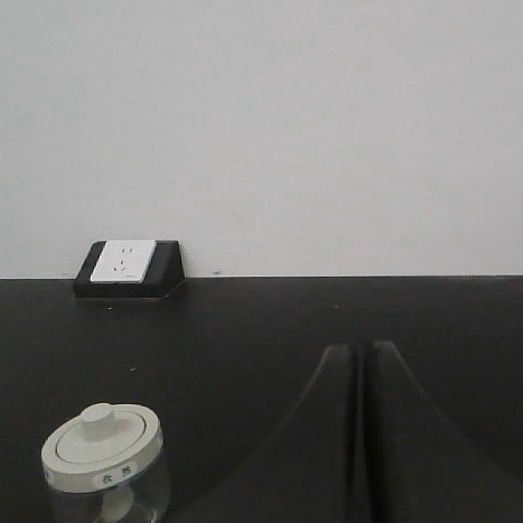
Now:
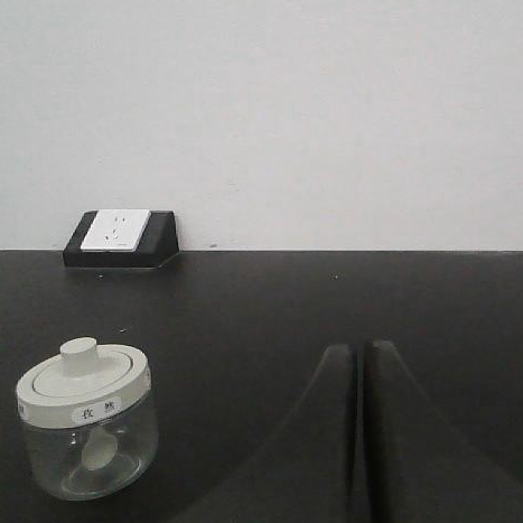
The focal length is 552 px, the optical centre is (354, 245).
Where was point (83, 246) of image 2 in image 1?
[92, 278]
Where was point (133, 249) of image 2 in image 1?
[141, 280]
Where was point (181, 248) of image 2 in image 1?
[186, 275]
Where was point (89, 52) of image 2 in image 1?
[94, 90]
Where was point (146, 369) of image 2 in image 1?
[158, 430]
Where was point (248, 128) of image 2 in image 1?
[249, 161]
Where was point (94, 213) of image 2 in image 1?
[102, 243]
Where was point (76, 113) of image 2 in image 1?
[83, 149]
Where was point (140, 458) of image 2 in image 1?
[155, 509]
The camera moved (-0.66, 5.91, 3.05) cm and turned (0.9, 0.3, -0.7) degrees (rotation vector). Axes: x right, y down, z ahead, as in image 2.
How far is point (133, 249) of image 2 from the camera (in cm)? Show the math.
In image 1: (141, 280)
Lens distortion: small
Without the rotation = (141, 280) rotated by (-0.9, -0.3, 0.7) degrees = (137, 286)
Disparity in y = 286 - 249 = 37 px
Pixels from centre = 286 - 245 = 41 px
Depth = (focal length · move down - pixels from centre · move ahead) / disparity = (552 · 5.91 - 41 · 3.05) / 37 = (3262.32 - 125.05) / 37 = 3137.27 / 37 = 84.8 cm
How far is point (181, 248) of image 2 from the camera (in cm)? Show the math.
In image 1: (186, 275)
Lens distortion: small
Without the rotation = (186, 275) rotated by (-0.9, -0.3, 0.7) degrees = (182, 282)
Disparity in y = 282 - 248 = 34 px
Pixels from centre = 282 - 245 = 37 px
Depth = (focal length · move down - pixels from centre · move ahead) / disparity = (552 · 5.91 - 37 · 3.05) / 34 = (3262.32 - 112.85) / 34 = 3149.47 / 34 = 92.6 cm
